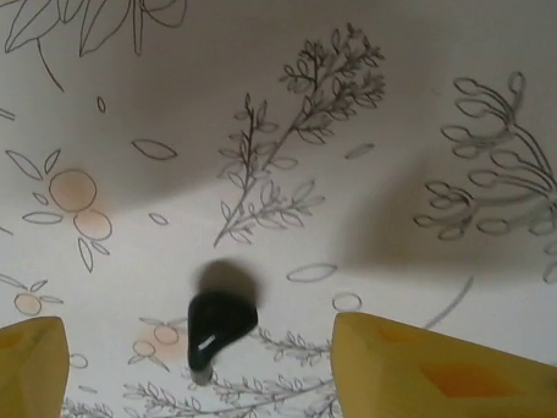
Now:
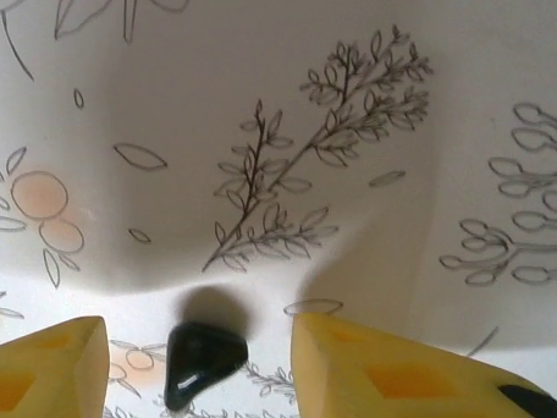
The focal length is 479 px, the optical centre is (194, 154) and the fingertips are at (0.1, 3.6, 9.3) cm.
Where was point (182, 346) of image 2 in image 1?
[200, 312]
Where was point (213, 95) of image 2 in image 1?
[209, 92]
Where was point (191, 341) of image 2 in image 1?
[207, 307]
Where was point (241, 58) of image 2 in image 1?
[229, 59]
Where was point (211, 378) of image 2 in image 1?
[227, 339]
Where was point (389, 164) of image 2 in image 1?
[359, 138]
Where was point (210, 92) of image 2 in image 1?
[207, 90]
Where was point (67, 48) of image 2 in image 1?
[90, 63]
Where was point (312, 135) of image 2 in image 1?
[293, 118]
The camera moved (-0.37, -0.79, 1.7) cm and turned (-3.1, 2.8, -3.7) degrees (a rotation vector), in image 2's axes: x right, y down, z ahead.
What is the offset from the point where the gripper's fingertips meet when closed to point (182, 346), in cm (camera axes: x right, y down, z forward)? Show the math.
Same point in image 1: (200, 312)
Lens distortion: small
Corrected for the turn = (200, 312) rotated by (3.1, -2.8, 3.7) degrees = (167, 283)
Parallax in y = 283 − 346 = -63 px
Pixels from centre = 283 − 154 = 129 px
Depth = (focal length × move down − pixels from centre × move ahead) / parallax = (479 × (-0.79) − 129 × 1.7) / (-63) = (-378.41 − 219.3) / (-63) = -597.71 / (-63) = 9.5 cm
Right of the camera = (x − centre x) × depth / focal length = (182 − 194) × 9.5 / 479 = -0.2 cm
Down from the camera = (y − centre y) × depth / focal length = (346 − 154) × 9.5 / 479 = 3.8 cm
From the fingertips = (right, down, depth) − fingertips = (-0.2, 3.8, 9.5) − (0.1, 3.6, 9.3) = (-0.3, 0.2, 0.2) cm
Between the fingers? yes
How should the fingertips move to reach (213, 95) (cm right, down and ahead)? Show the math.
Same point in image 1: (209, 92)
Lens distortion: small
Corrected for the turn = (209, 92) rotated by (3.1, -2.8, 3.7) degrees = (190, 66)
Parallax in y = 66 − 95 = -29 px
Pixels from centre = 66 − 154 = -88 px
Depth = (focal length × move down − pixels from centre × move ahead) / parallax = (479 × (-0.79) − (-88) × 1.7) / (-29) = (-378.41 − (-149.6)) / (-29) = -228.81 / (-29) = 7.9 cm
Right of the camera = (x − centre x) × depth / focal length = (213 − 194) × 7.9 / 479 = 0.3 cm
Down from the camera = (y − centre y) × depth / focal length = (95 − 154) × 7.9 / 479 = -1.0 cm
From the fingertips = (right, down, depth) − fingertips = (0.3, -1.0, 7.9) − (0.1, 3.6, 9.3) = (0.2, -4.6, -1.4) cm
Between the fingers? no
